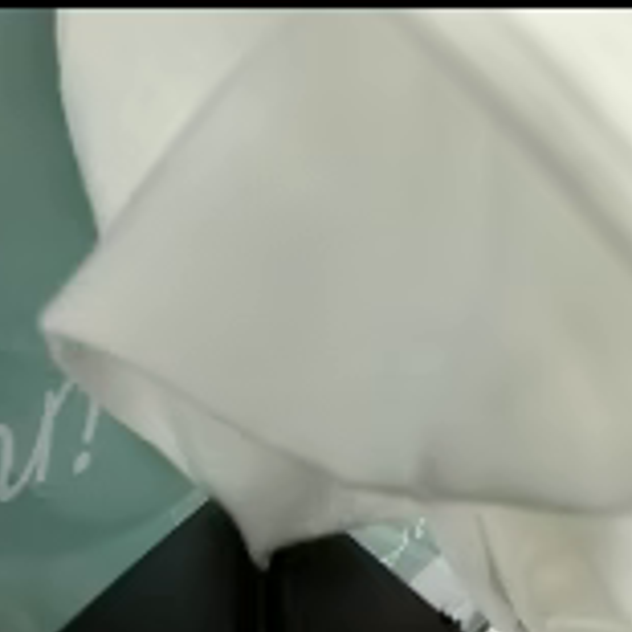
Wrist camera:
distance the spot at (42, 560) and the spot at (75, 507)
Answer in millimeters. Use a full sentence.
Answer:
Measured point to point, the spot at (42, 560) and the spot at (75, 507) are 12 millimeters apart.
What's the distance to the spot at (42, 103) from the camera position in millimeters? Use a full sentence.
Answer:
Along the camera's viewing axis, the spot at (42, 103) is 153 millimeters out.
Depth check: is the spot at (18, 169) in front of the spot at (42, 560) from the camera's point of view?
Answer:
yes
Camera-to-spot at (103, 487) range in millimeters? Use a full sentence.
Answer:
By my estimate, the spot at (103, 487) is 190 millimeters from the camera.
